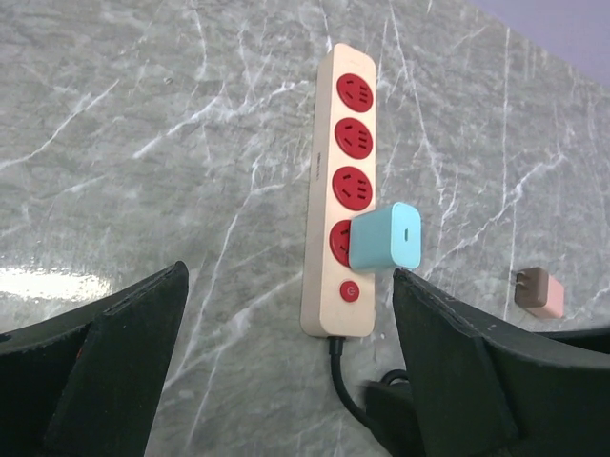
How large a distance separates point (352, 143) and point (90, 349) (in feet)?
0.832

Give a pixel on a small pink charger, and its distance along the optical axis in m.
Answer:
(538, 292), 0.376 m

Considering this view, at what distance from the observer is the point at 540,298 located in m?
0.374

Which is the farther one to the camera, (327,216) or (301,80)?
(301,80)

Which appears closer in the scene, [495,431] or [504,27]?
[495,431]

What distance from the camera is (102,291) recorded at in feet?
0.716

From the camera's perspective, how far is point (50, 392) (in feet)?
0.230

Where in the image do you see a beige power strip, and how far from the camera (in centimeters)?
(324,172), 28.9 centimeters

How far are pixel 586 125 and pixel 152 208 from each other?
66.9 cm

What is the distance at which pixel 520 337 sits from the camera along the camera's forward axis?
0.265 ft

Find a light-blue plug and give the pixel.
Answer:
(384,237)

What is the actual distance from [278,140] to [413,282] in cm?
21.0

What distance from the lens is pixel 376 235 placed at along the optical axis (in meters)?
0.246

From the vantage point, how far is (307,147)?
316 mm

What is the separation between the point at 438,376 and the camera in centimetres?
9.7

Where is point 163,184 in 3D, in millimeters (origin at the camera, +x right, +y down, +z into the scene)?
(-95, -32, 251)

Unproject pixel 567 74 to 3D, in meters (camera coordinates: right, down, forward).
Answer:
(0.433, -0.257, 0.605)

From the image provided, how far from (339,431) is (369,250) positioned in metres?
0.133

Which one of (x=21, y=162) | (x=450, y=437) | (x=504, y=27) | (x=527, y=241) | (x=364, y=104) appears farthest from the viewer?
(x=504, y=27)

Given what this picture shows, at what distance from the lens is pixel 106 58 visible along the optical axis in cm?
25.4
